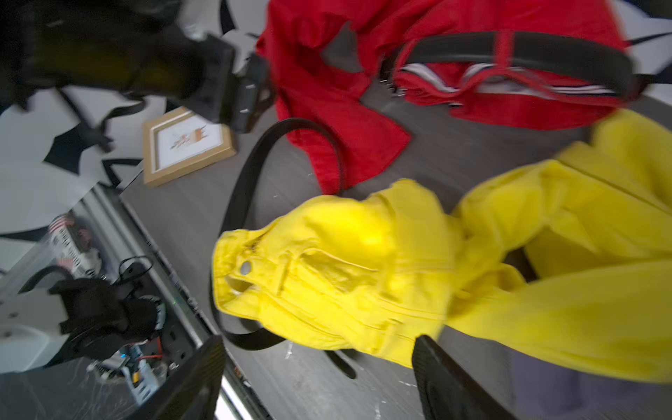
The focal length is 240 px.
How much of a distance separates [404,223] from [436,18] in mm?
272

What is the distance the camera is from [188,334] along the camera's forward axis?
1.244 feet

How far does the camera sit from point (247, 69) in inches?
8.63

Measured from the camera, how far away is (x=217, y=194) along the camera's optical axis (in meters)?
0.46

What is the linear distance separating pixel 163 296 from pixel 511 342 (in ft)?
1.62

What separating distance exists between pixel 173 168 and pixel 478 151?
55.4 cm

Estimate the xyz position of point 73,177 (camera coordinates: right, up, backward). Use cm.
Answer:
(-49.6, 6.3, -46.5)

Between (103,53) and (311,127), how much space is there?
295mm

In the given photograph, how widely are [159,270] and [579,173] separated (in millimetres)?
623

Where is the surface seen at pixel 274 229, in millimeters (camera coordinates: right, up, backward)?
(-69, -23, -325)

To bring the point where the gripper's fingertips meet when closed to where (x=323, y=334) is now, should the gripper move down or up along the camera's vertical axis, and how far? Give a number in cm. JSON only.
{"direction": "down", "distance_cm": 8.7}

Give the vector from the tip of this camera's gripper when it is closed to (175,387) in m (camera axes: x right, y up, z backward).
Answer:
(-0.042, 0.005, 0.029)

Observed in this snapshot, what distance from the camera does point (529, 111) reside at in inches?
13.78

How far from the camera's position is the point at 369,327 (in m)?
0.25

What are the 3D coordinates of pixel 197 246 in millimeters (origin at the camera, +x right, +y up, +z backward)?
(-231, -60, -431)

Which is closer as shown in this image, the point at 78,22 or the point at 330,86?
the point at 78,22

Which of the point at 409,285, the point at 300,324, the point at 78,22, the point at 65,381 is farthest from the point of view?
the point at 65,381

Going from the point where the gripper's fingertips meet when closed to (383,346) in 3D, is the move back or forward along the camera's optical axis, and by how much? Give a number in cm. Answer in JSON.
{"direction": "forward", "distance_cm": 15.9}

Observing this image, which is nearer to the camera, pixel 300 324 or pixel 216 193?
pixel 300 324

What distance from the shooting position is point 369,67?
44.2 centimetres

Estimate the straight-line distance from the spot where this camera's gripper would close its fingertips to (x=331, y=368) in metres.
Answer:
0.29

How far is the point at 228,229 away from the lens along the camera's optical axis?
1.345 ft

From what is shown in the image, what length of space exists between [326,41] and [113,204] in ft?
1.69

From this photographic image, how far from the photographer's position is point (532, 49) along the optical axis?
25.4cm

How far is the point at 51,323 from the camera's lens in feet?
0.81

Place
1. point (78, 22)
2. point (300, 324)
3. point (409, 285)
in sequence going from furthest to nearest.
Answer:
1. point (300, 324)
2. point (409, 285)
3. point (78, 22)

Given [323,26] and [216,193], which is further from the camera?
[216,193]
